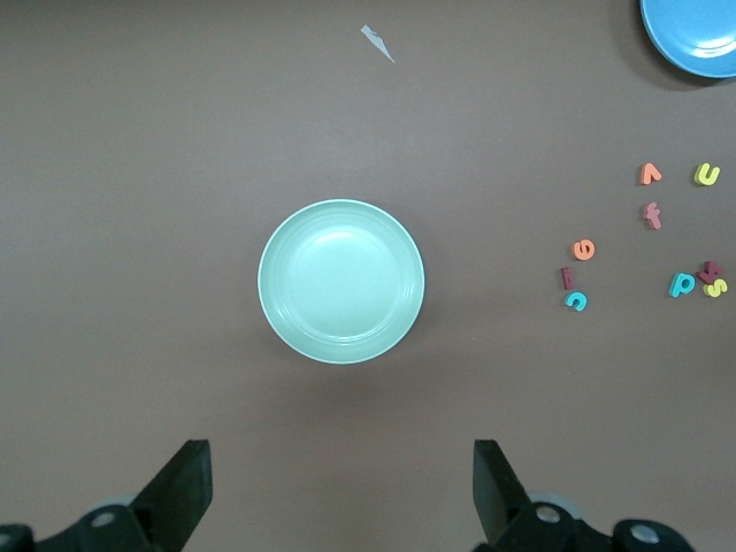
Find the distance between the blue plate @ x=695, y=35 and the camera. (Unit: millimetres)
around 525 millimetres
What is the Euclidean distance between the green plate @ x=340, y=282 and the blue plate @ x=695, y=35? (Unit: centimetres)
around 51.4 centimetres
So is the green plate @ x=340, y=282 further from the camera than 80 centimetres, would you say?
no
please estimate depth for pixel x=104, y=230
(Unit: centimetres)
around 54.1 centimetres
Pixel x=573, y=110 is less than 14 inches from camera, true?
no
